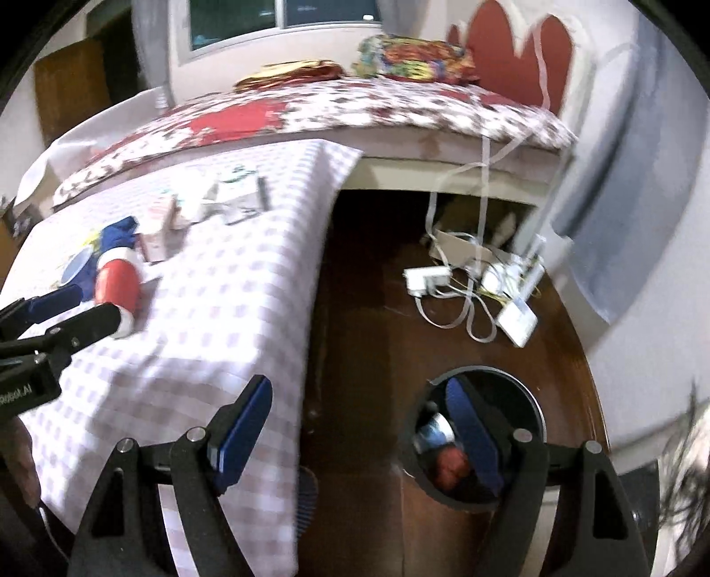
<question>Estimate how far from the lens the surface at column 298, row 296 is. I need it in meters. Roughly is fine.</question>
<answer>0.29</answer>
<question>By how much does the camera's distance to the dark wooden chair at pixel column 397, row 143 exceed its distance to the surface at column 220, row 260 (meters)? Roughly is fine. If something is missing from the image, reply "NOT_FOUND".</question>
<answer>NOT_FOUND</answer>
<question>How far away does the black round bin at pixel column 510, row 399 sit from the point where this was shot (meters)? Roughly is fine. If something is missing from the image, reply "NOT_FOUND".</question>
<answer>0.41</answer>
